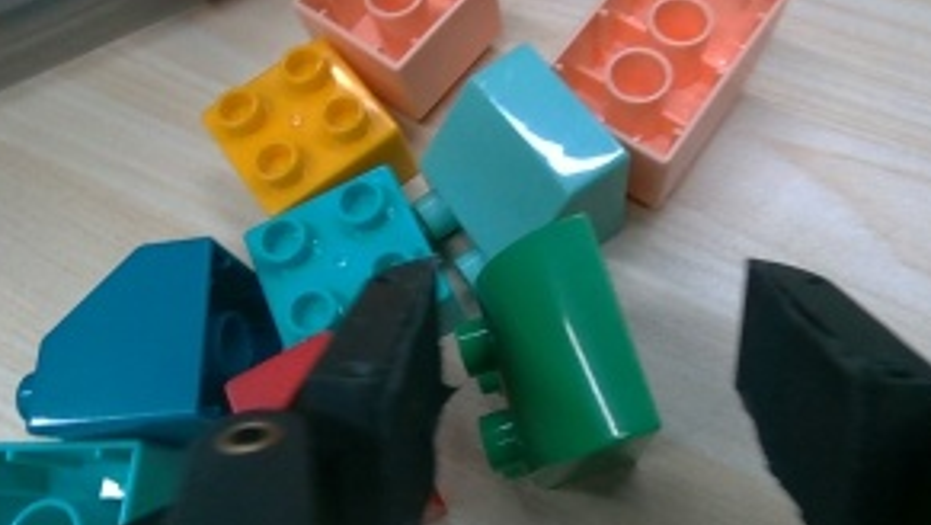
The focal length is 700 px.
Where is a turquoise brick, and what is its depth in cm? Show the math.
Position in the image: (350, 235)
Opposite edges: (265, 290), (413, 216)
Size in the image = √((413 − 265)² + (290 − 216)²) = 165 px
True size ≈ 3.1 cm
Distance from the camera = focal length × true size ÷ size in the image = 700 × 3.1 ÷ 165 = 13.2 cm
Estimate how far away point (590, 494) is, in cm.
13.1
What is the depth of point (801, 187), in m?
0.15
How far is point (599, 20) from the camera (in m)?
0.14
